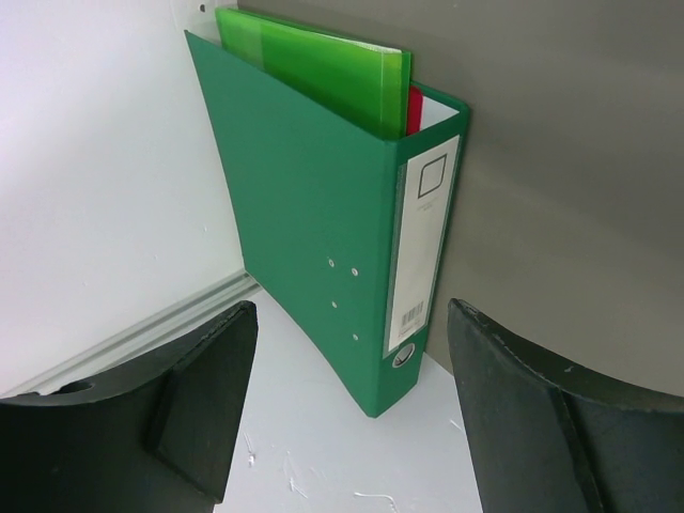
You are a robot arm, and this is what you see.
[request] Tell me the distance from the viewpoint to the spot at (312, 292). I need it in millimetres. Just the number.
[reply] 418
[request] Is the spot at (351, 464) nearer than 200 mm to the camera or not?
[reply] no
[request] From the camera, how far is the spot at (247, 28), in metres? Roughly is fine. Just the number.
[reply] 0.39
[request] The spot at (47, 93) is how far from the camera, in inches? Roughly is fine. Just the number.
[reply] 14
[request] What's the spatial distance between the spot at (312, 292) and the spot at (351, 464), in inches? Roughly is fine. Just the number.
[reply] 7
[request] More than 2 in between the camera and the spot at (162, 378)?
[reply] yes
